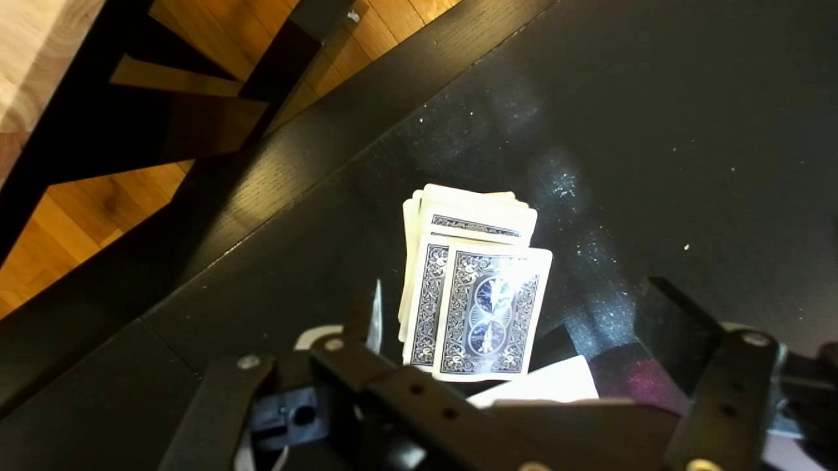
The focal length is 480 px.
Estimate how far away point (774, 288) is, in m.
0.31
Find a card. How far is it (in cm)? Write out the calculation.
Position in the image: (495, 273)
Endpoints: (439, 308), (537, 320)
Apparent span = √((537 − 439)² + (320 − 308)²) = 99 px
Real span ≈ 6.4 cm
Distance from the camera = focal length × real span / apparent span = 480 × 6.4 / 99 = 31.0 cm
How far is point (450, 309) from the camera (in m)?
0.29
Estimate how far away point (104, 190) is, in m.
1.04
